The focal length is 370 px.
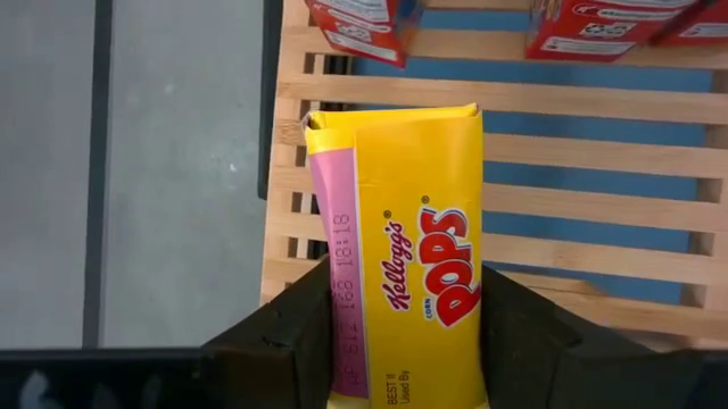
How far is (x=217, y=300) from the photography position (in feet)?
4.456

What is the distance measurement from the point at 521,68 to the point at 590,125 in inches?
1.86

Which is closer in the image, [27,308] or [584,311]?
[584,311]

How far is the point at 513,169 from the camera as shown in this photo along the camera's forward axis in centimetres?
20.1

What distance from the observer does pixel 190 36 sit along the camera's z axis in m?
1.341

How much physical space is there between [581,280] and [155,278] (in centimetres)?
153.6

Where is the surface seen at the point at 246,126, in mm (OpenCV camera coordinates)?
(-434, -292, 1319)

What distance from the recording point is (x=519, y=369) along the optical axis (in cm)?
7.2

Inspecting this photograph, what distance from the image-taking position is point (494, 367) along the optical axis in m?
0.083

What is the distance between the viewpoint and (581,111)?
0.185 meters

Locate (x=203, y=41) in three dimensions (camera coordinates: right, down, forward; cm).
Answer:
(-59.9, -60.9, 133.4)

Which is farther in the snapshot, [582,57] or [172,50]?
[172,50]

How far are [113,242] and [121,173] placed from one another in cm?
27.2

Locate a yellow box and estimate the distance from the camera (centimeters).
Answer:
(404, 239), 7.9 centimeters

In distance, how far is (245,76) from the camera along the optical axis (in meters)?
1.312

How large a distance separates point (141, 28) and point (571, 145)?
165.1cm

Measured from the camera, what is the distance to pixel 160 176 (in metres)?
1.379

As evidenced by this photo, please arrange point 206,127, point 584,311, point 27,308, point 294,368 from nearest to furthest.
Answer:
point 294,368 → point 584,311 → point 206,127 → point 27,308
